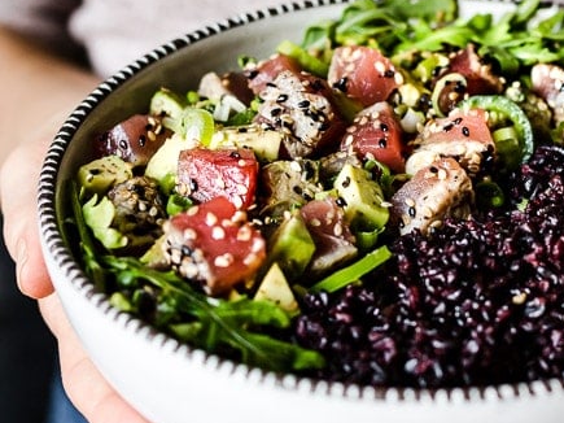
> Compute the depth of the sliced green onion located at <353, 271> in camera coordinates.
Somewhere near 19.0 inches.
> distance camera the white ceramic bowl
16.9 inches from the camera.
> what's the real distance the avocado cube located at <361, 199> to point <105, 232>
roughly 3.4 inches
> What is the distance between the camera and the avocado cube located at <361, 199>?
The depth is 20.0 inches.
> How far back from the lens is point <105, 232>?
It's 19.7 inches away.
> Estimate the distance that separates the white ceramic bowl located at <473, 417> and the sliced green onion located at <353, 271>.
~3.0 inches
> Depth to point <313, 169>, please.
About 20.9 inches from the camera.
